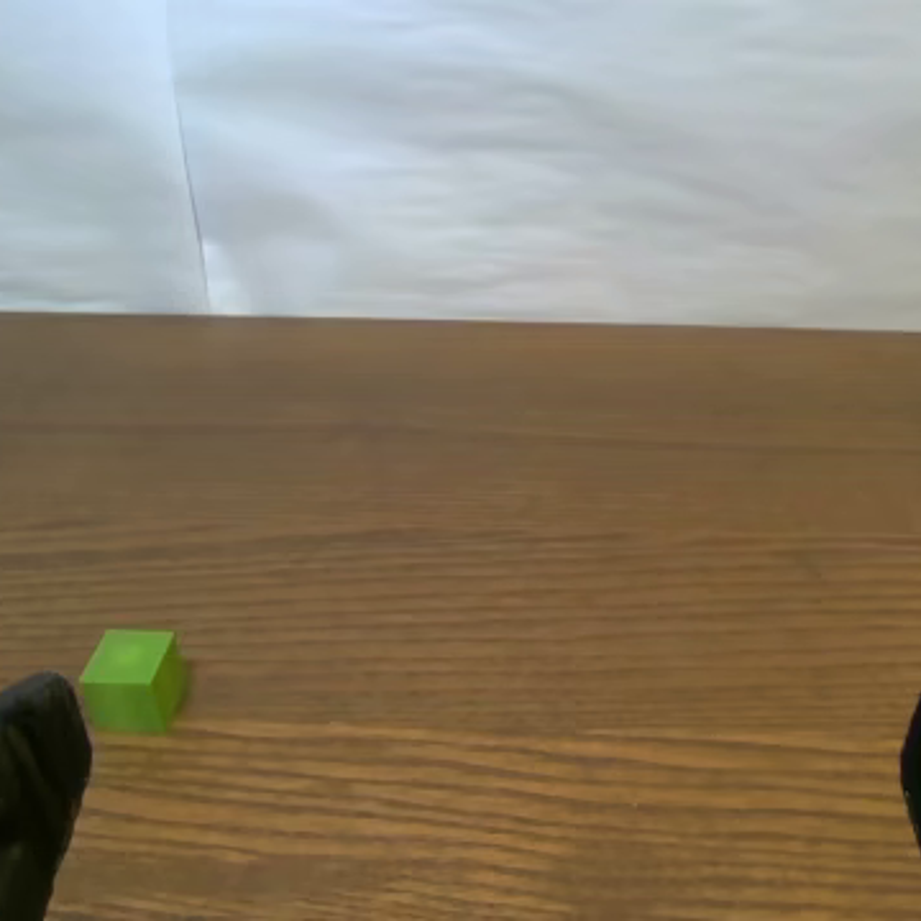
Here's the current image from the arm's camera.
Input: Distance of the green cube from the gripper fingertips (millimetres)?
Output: 245 mm
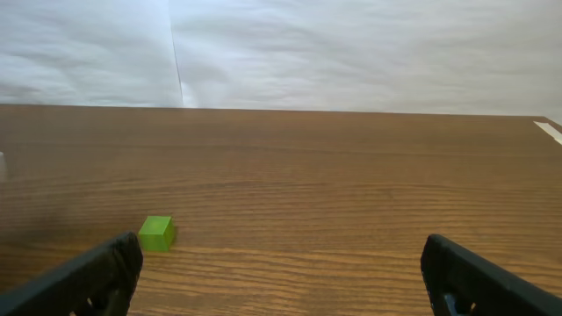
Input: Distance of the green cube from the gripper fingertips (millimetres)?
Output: 246 mm
